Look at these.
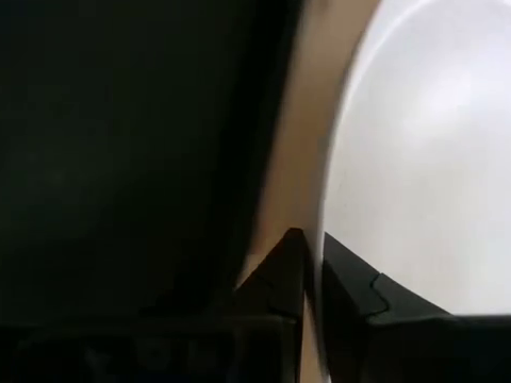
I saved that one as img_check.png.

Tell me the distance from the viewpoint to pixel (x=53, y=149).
146 millimetres
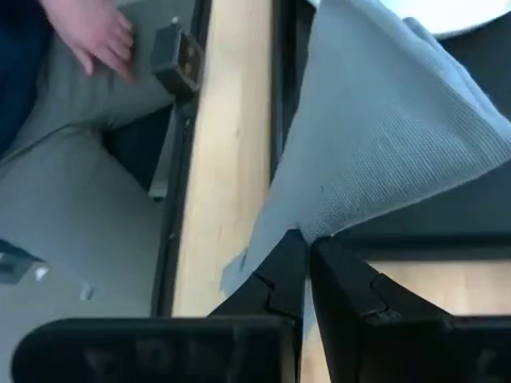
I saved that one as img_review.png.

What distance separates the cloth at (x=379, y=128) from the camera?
107 millimetres
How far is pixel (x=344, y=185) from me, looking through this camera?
109 millimetres
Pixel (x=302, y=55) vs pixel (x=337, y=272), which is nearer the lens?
pixel (x=337, y=272)
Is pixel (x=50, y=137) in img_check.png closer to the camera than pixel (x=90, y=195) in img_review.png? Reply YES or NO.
YES
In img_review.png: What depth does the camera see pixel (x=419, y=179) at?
102 millimetres
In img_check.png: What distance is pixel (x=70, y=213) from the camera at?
149 millimetres
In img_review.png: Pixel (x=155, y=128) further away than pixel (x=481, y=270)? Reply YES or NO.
YES
